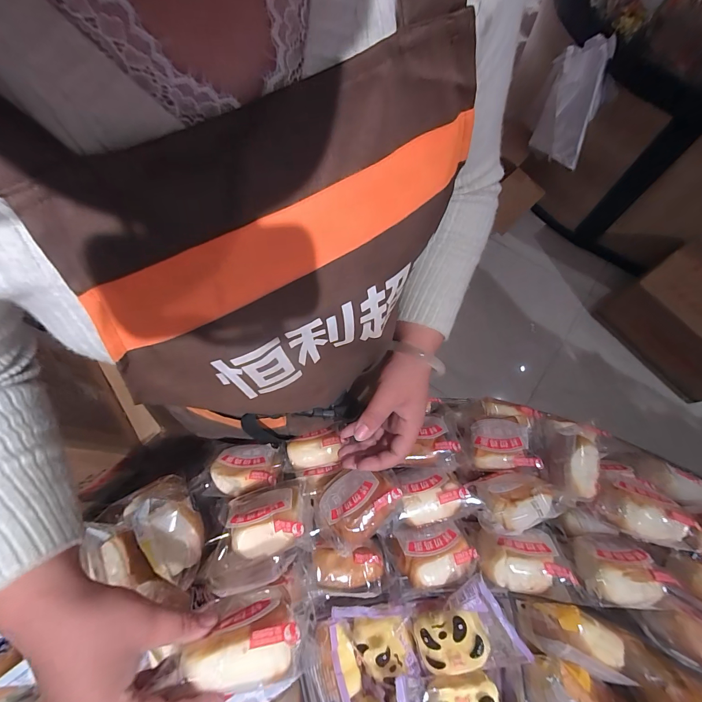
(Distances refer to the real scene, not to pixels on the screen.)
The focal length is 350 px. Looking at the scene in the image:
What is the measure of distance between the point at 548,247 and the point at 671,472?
130.2 centimetres

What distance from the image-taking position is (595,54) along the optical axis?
42.57 inches

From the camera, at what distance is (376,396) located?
1.194ft

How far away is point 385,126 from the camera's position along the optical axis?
205 mm

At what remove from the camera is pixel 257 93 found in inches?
6.99

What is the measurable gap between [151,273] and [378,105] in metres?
0.157

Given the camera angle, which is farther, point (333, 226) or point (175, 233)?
point (333, 226)

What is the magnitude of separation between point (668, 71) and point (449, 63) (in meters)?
1.263

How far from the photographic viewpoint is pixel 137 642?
0.251m

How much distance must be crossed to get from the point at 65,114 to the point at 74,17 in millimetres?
35

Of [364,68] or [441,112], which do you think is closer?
[364,68]

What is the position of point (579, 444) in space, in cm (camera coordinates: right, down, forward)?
(30.9, 12.7, 47.0)

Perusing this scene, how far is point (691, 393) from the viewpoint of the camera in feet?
4.239

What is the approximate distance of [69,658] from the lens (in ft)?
0.747

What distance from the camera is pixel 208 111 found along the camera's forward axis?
172 millimetres

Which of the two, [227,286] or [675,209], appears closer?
[227,286]

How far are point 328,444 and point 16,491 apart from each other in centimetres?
31.9

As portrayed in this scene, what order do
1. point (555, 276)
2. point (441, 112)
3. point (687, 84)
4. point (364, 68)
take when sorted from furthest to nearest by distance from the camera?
point (555, 276) > point (687, 84) > point (441, 112) > point (364, 68)

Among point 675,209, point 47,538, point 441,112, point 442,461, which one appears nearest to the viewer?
point 441,112

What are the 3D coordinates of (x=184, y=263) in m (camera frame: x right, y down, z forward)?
(-0.091, -0.047, 0.189)

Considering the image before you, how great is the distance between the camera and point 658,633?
0.403 meters

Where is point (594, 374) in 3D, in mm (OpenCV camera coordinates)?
(1032, 99, 1476)

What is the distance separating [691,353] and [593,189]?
0.686 m
